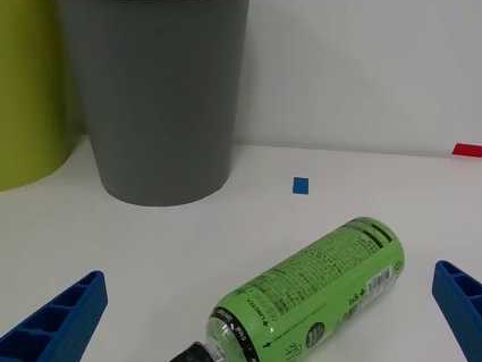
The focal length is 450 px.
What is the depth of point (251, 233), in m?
0.46
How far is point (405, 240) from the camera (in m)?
0.46
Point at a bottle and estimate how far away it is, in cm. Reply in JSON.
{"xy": [297, 308], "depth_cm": 29.8}
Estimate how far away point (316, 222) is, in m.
0.48
